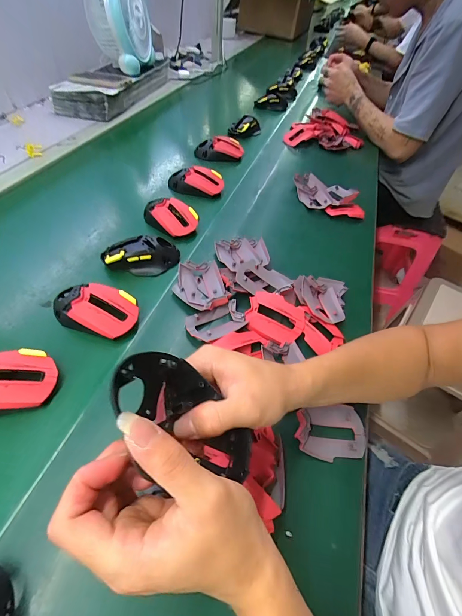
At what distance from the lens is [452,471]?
392 mm

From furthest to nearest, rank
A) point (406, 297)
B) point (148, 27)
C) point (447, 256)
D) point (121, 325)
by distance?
point (447, 256), point (406, 297), point (148, 27), point (121, 325)

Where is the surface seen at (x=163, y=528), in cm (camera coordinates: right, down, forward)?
(-3.6, 11.8, 16.0)

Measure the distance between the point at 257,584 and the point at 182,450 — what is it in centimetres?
8.6

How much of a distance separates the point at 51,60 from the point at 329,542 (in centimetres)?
133.3

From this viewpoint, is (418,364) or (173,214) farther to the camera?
(173,214)

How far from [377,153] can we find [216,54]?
3.313 feet

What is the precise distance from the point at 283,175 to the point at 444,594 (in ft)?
2.45

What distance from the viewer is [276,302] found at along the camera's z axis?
1.345ft

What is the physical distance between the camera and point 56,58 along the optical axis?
0.91 metres

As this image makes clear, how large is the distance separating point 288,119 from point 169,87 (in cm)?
43.9

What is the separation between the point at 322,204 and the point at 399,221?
563 mm

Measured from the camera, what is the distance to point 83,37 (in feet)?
2.69

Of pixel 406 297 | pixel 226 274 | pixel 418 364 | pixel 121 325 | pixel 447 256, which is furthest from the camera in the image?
pixel 447 256

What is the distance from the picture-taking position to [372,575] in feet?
1.08

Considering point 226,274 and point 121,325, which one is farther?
point 226,274

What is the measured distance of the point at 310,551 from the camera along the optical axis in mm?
269

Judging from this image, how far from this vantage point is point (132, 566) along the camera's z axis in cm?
14.7

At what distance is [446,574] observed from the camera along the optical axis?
28.7cm

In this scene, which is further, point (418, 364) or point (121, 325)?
point (121, 325)

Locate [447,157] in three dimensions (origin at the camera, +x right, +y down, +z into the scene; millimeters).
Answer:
(616, -428, 852)

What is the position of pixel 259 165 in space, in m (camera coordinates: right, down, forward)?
(0.069, -0.341, 0.719)

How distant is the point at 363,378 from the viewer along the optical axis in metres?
0.30
